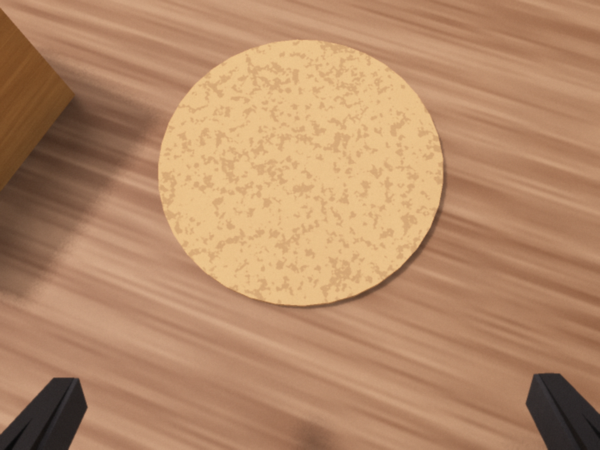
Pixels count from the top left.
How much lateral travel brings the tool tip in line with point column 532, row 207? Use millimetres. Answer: 77 millimetres right
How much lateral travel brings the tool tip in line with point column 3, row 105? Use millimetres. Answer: 94 millimetres left
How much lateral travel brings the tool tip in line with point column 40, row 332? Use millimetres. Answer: 85 millimetres left
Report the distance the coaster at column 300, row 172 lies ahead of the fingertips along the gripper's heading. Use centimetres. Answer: 9.8 centimetres
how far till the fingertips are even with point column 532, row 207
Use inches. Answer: 3.6 inches
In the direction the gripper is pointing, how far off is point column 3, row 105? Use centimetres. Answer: 9.6 centimetres
